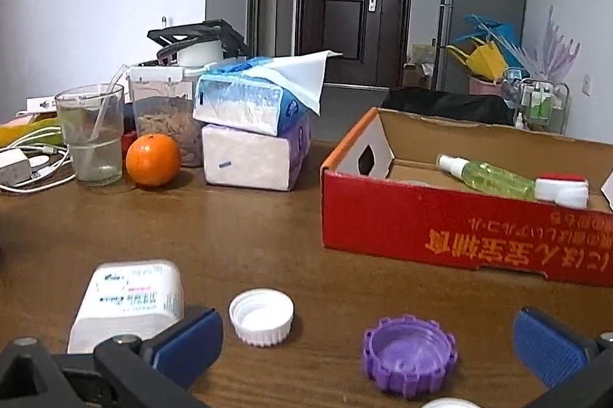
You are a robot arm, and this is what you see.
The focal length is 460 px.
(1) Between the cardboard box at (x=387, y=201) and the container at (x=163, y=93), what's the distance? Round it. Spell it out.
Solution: twelve inches
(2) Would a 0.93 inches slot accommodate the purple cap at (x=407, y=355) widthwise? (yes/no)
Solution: no
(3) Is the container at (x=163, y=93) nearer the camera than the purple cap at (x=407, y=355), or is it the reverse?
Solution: the purple cap
